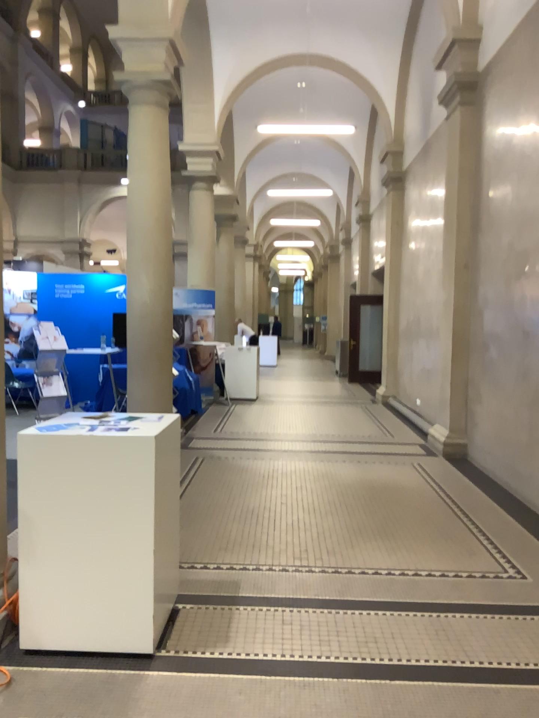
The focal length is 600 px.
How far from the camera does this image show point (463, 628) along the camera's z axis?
2928 mm

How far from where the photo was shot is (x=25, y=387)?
10.2 ft

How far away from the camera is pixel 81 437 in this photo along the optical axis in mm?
2570

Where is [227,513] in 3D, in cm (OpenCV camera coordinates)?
(-31, 123, 453)

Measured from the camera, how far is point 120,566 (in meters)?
2.61

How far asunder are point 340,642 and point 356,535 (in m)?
1.39

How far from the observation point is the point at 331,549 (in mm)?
3877

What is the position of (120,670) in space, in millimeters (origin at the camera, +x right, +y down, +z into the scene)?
(-619, 1340, 2498)

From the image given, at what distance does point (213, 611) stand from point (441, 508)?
237 cm

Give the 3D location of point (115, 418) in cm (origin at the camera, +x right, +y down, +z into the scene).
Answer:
(-74, 32, 287)

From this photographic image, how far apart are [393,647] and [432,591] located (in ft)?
2.19

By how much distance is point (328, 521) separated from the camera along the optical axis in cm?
439

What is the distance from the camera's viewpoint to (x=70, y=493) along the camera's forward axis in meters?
2.60

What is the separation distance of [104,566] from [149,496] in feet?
1.22

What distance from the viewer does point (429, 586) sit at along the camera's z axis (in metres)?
3.38

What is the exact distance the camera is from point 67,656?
260 centimetres
